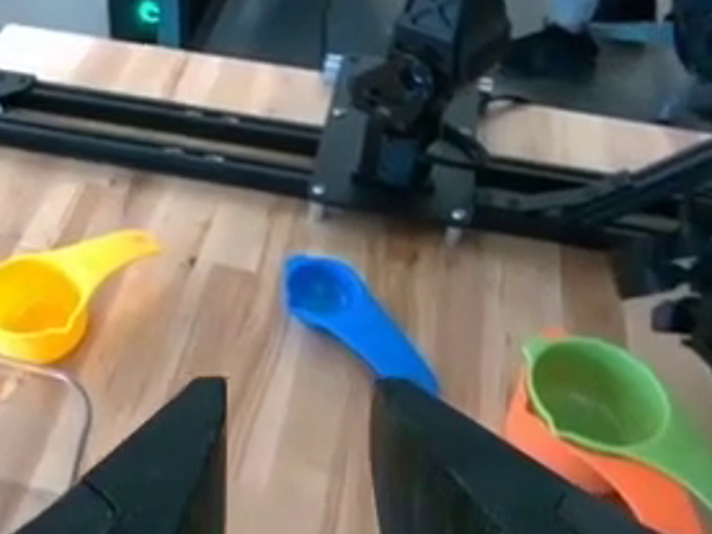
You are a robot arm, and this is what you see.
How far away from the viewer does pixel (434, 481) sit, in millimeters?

Approximately 83 mm.

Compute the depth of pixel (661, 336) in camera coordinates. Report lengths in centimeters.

I'd estimate 62.4 cm.

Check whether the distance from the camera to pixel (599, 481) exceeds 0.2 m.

yep

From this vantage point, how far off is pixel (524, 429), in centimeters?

It's roughly 50.4 cm from the lens.

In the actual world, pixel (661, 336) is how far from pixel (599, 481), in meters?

My estimate is 0.179 m.

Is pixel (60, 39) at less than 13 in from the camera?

nope

